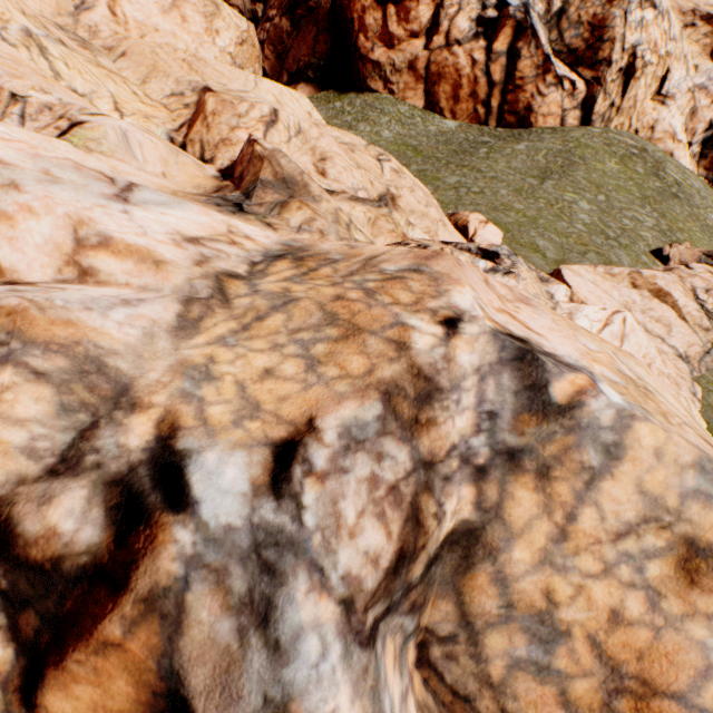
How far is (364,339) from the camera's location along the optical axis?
3256 millimetres

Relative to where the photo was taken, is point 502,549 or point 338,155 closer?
point 502,549

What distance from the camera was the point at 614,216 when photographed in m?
23.4

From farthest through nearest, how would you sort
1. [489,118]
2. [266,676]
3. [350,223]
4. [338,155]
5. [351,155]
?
[489,118], [351,155], [338,155], [350,223], [266,676]

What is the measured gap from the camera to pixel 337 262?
4.36 metres

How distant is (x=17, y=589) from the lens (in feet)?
7.29

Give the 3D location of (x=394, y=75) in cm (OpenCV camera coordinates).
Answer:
(363, -2656, 3366)

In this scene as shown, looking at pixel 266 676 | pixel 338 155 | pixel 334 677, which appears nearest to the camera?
pixel 266 676

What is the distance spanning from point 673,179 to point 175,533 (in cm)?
4306

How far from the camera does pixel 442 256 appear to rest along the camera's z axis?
4.40 metres

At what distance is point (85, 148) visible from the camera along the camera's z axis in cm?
1005

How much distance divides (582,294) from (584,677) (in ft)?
45.5

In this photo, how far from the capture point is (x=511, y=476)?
131 inches

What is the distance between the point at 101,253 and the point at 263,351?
6.55ft

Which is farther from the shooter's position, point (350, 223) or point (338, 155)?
point (338, 155)

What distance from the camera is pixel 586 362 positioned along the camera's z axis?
4.09 m

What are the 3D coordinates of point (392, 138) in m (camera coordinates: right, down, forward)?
(3.08, -18.52, 30.31)

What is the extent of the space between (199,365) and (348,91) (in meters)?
42.5

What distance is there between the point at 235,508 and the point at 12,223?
3.58 metres

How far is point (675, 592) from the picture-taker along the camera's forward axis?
3.11 m

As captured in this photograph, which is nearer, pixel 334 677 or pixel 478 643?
pixel 334 677

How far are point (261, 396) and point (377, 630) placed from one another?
6.37 feet

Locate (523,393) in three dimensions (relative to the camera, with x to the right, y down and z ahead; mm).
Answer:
(1572, 352, 3365)
